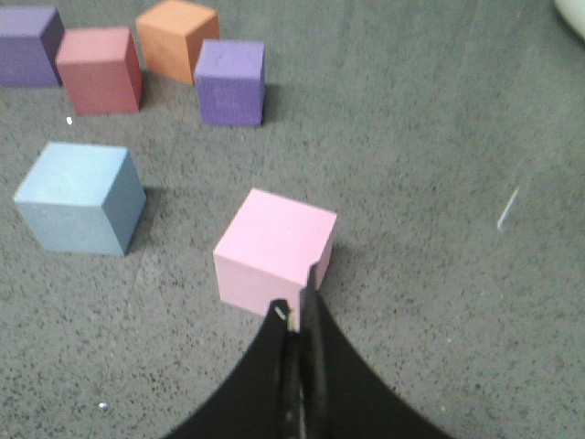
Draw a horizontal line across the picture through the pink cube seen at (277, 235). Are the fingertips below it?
Yes.
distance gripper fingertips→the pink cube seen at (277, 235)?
My estimate: 16.7 centimeters.
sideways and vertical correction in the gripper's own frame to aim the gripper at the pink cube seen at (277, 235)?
Move the gripper 1.2 centimeters left and 4.4 centimeters down.
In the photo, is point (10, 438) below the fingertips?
Yes.
